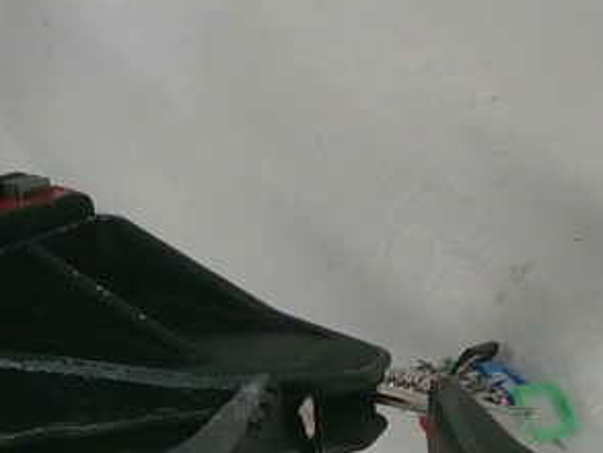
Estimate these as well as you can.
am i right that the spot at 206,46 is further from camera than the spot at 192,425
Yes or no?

Yes.

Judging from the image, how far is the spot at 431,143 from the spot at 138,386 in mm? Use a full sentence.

The spot at 431,143 and the spot at 138,386 sit about 256 millimetres from each other.

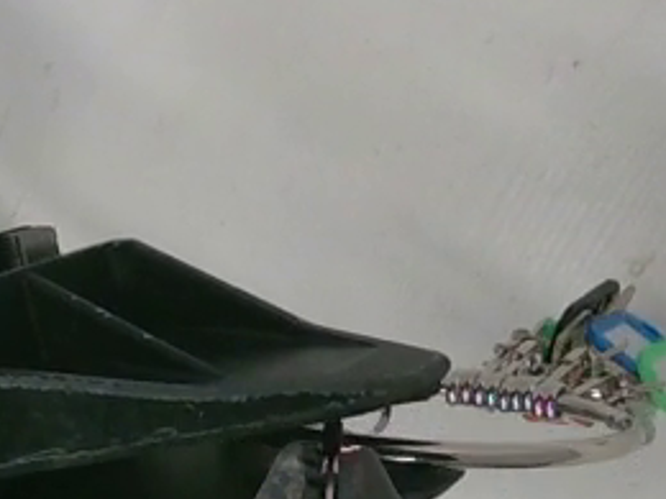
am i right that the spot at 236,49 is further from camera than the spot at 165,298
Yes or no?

Yes.

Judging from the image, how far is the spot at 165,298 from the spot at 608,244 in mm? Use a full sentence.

The spot at 165,298 and the spot at 608,244 sit about 216 millimetres from each other.

